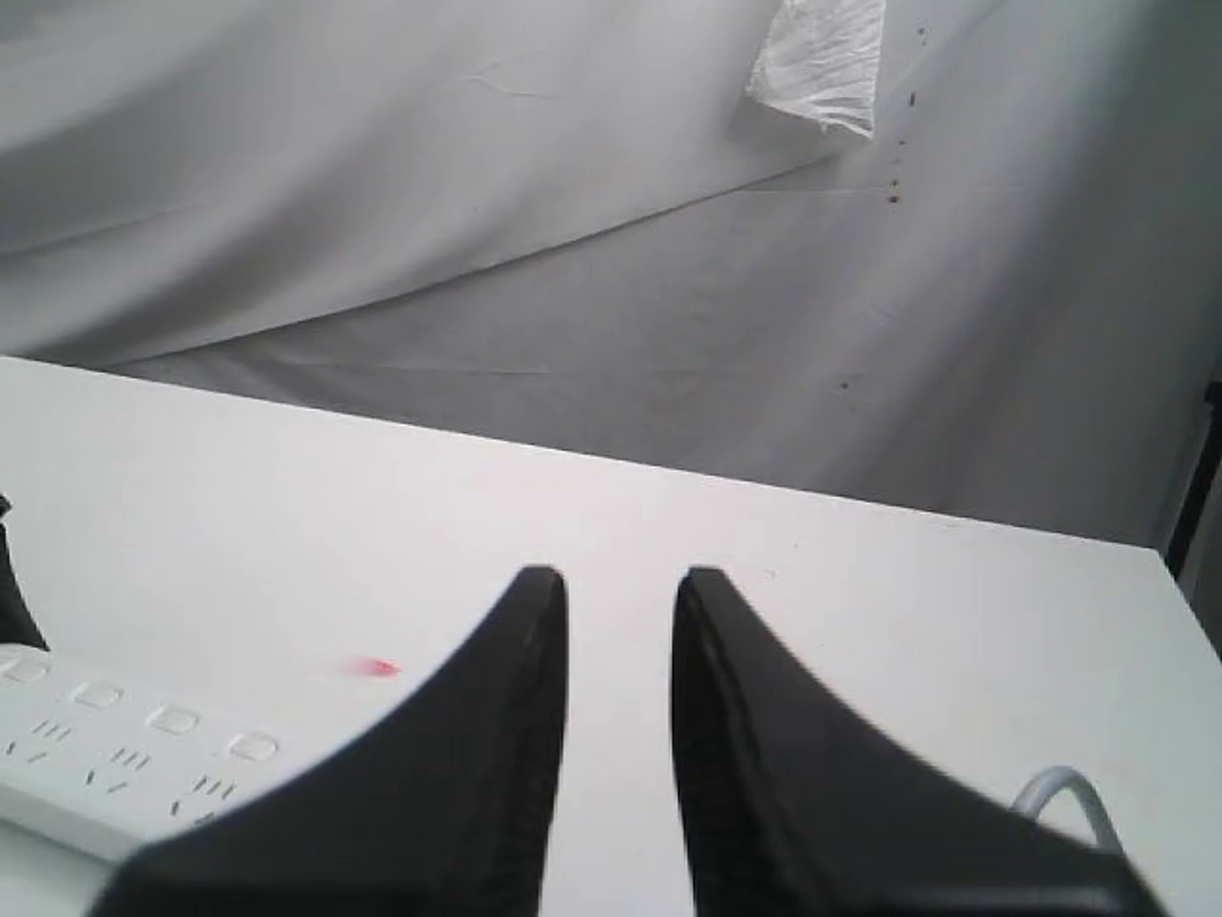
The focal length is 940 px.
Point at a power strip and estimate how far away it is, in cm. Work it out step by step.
Location: (115, 746)
Edges: (98, 857), (153, 690)
Size in the image = sqrt((153 - 98)**2 + (857 - 690)**2) = 176 px
Real size ~ 7.6 cm
Distance = focal length * real size / size in the image = 940 * 7.6 / 176 = 40.6 cm
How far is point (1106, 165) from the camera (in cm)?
114.6
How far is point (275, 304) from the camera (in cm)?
134.2
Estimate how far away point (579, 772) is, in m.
0.453
